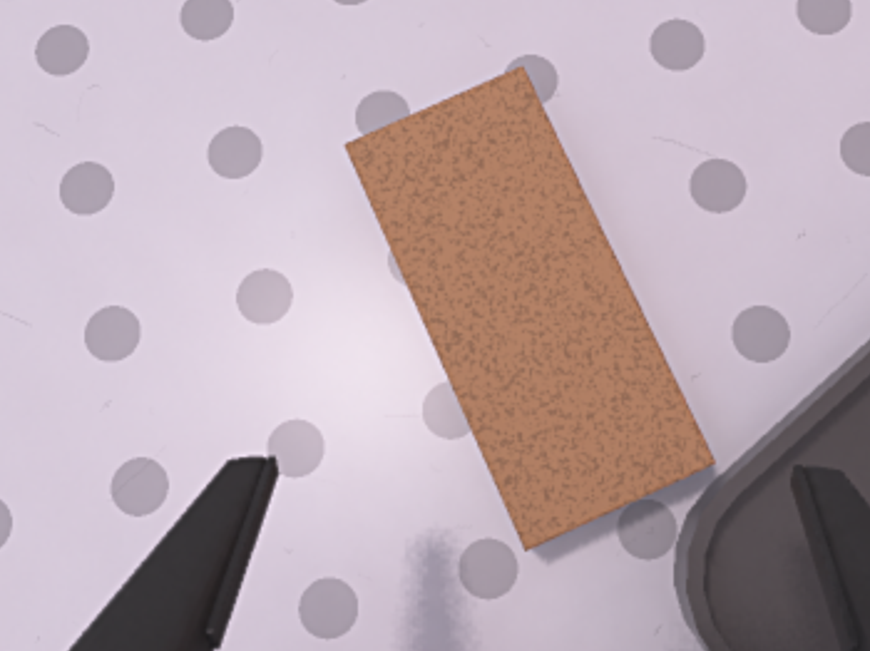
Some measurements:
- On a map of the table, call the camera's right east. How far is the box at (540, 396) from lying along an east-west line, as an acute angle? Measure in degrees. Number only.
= 66
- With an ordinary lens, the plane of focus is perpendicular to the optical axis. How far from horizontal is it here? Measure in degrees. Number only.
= 13
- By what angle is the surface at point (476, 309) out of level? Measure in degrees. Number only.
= 0
